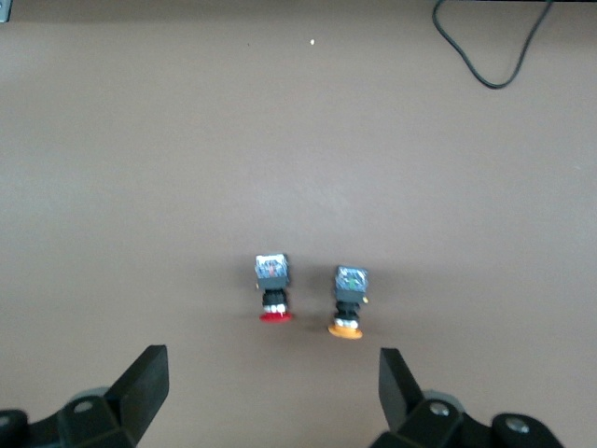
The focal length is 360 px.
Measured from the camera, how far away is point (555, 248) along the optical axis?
425 mm

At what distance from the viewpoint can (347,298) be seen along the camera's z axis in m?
0.41

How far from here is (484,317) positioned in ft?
1.41

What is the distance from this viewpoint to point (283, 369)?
444 mm

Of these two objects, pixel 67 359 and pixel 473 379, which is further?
pixel 67 359

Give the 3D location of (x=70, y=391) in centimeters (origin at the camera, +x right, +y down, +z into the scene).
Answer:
(-29.6, 21.3, 45.9)

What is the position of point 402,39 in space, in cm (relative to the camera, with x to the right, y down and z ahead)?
(12.4, -22.7, 43.7)

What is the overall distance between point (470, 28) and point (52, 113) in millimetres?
536

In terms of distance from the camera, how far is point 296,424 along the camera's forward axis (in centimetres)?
44.2

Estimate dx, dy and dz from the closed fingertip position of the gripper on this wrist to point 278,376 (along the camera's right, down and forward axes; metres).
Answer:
(-0.017, 0.127, 0.280)

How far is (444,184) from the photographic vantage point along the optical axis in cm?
43.3

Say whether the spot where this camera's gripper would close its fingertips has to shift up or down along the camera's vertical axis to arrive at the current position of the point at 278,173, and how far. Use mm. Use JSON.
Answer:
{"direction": "up", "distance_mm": 124}

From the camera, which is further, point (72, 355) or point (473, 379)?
point (72, 355)

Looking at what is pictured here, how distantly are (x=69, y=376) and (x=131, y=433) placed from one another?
43.8 cm

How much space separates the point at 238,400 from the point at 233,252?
0.18 meters

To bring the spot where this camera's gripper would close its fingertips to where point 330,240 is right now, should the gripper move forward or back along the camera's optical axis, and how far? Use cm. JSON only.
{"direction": "forward", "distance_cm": 27.8}

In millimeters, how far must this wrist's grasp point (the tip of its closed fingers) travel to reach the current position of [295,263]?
281

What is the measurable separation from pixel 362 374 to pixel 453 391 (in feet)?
0.36

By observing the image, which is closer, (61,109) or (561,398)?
(561,398)

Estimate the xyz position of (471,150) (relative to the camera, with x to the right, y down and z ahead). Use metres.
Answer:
(0.205, -0.090, 0.432)

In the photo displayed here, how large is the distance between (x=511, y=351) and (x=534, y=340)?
0.097ft

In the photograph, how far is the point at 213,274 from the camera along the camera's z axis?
1.476ft

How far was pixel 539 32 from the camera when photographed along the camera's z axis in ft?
1.40

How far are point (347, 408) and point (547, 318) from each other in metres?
0.26

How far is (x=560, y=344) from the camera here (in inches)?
16.70
